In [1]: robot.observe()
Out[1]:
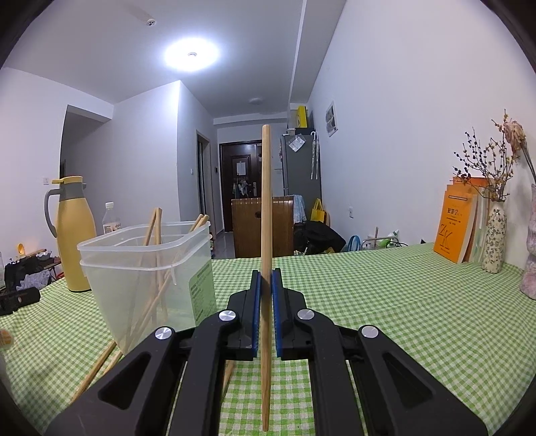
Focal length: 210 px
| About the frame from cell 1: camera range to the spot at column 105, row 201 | 2.65 m |
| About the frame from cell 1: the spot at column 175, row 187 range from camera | 2.60 m |
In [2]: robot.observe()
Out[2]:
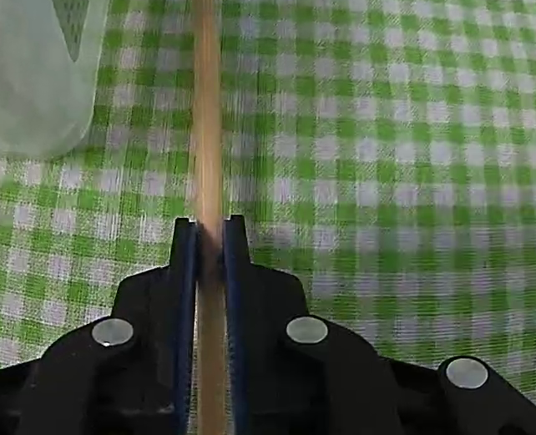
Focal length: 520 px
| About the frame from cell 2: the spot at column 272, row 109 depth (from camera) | 0.18 m |
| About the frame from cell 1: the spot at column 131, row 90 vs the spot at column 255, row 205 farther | The spot at column 131, row 90 |
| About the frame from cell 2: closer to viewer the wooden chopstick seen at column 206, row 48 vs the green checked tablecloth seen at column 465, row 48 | The wooden chopstick |
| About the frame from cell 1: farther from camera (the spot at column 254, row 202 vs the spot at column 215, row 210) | The spot at column 215, row 210 |
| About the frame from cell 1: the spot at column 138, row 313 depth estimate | 0.17 m |
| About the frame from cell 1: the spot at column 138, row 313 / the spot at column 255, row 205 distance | 1.17 m |
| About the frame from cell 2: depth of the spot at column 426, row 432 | 0.08 m |
